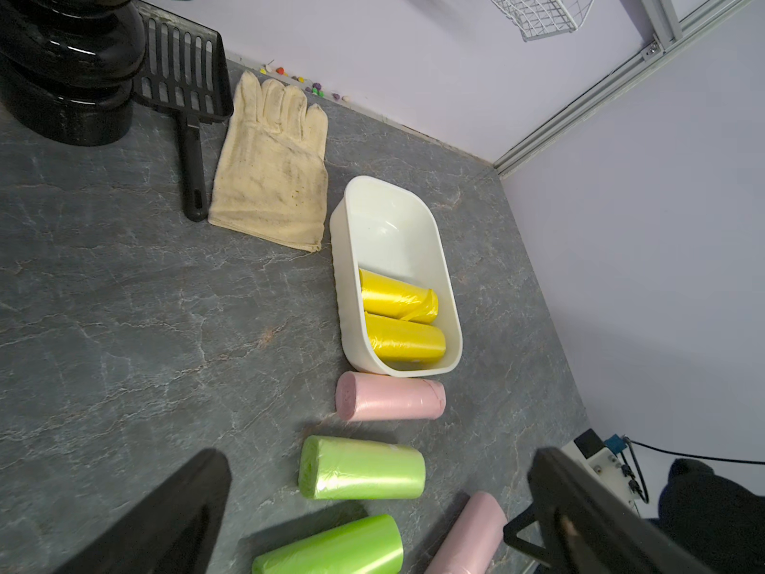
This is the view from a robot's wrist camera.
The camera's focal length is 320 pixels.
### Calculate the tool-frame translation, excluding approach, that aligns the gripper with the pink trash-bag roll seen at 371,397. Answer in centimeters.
0.1 cm left / 16.5 cm down.

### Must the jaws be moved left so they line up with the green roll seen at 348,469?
Yes.

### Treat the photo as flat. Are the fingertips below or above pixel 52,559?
Above.

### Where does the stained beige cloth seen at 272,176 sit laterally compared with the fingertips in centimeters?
12.6 cm left.

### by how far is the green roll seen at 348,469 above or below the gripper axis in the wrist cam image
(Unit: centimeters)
19.2 cm down.

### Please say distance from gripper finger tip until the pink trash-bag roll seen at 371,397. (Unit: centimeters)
25.1 cm.

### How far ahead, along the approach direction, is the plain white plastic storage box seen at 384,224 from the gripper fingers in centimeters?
42.7 cm.

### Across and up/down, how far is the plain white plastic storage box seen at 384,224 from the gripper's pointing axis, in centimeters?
1.8 cm right / 6.2 cm down.

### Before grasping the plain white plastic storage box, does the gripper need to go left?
No.

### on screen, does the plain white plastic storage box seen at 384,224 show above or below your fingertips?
Above.

